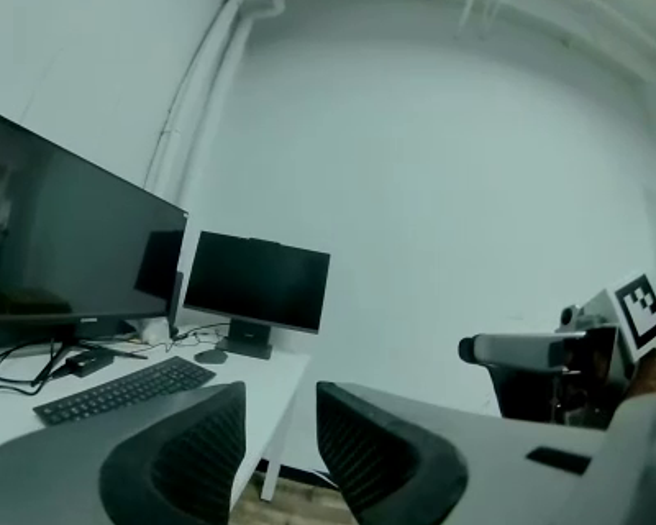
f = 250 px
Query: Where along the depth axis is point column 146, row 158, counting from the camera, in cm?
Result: Around 76.5 cm.
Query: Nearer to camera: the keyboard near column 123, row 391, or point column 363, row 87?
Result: The keyboard near column 123, row 391.
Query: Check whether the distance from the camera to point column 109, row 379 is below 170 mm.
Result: No.
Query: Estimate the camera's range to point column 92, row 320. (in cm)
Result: Around 41.0 cm.
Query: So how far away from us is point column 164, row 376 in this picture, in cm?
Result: Around 45.4 cm.
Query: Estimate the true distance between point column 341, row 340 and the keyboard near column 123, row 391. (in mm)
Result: Around 943 mm.
